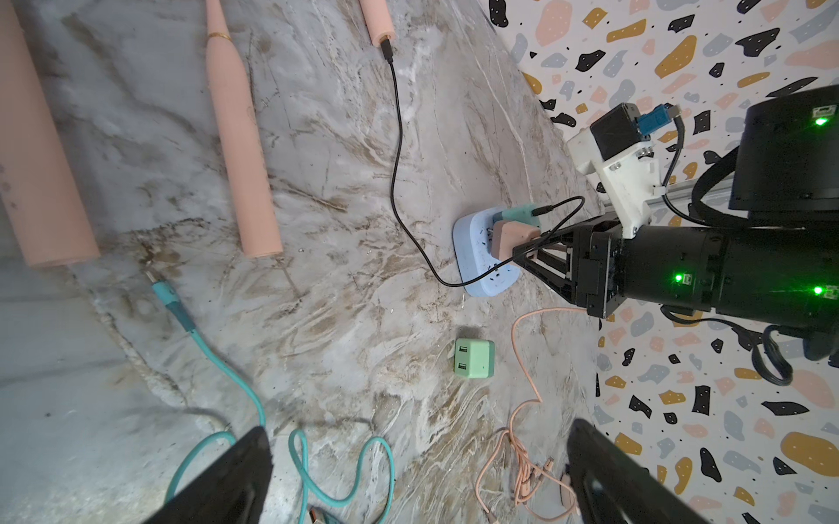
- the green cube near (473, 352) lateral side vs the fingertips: Right.
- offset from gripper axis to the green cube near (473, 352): Right: 0.07 m; down: 0.14 m.
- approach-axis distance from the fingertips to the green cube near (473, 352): 0.20 m.
